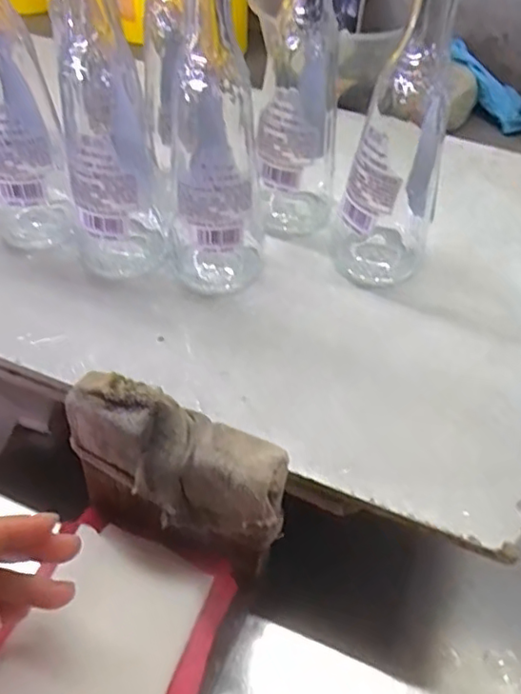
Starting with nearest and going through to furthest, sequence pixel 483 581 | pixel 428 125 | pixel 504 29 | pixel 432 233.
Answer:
pixel 428 125 < pixel 483 581 < pixel 432 233 < pixel 504 29

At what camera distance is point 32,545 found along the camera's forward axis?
300 mm

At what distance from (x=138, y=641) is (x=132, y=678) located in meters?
0.017

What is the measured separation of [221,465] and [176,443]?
3.8 centimetres

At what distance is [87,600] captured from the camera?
1.149 ft

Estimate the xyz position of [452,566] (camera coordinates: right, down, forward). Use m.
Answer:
(0.130, 0.148, 0.420)

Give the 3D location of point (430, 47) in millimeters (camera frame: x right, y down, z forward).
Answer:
(96, -170, 336)

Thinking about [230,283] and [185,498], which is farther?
[230,283]

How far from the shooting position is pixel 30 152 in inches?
15.53

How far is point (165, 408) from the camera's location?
1.116 feet

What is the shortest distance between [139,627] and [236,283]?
22.3 centimetres

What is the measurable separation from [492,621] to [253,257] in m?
0.290

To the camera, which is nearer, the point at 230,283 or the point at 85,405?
the point at 85,405

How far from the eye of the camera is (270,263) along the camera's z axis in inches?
17.78

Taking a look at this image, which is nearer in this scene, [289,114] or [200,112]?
[200,112]

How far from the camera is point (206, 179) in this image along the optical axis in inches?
14.24

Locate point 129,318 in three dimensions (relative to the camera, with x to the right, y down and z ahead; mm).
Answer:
(-88, -19, 414)

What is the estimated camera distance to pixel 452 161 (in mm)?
560

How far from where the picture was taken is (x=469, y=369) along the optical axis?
0.397 metres

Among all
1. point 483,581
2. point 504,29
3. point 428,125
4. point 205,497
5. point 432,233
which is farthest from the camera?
point 504,29

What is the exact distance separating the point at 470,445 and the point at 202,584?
17.3 centimetres

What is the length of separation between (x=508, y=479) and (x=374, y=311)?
0.146 meters

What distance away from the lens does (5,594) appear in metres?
0.308
